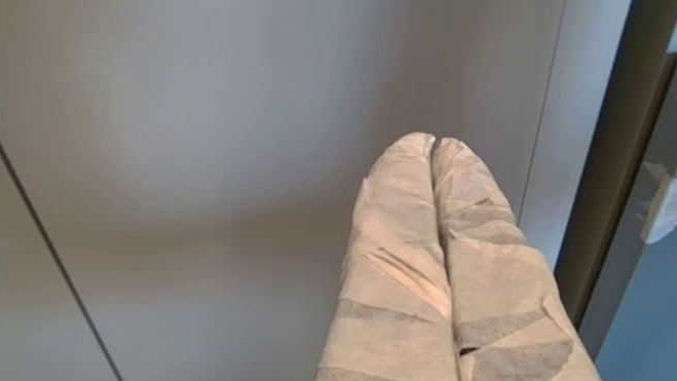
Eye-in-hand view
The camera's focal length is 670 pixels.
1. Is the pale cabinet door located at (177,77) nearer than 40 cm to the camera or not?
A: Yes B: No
B
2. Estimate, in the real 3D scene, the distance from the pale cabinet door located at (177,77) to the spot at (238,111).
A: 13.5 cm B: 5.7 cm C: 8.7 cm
B
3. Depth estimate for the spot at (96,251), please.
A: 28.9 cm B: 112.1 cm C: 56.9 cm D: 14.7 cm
C
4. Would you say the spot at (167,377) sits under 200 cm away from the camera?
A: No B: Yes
B
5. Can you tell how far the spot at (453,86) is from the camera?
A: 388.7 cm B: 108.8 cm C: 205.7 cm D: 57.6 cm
D
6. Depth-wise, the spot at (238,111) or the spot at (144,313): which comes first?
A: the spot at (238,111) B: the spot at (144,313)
A
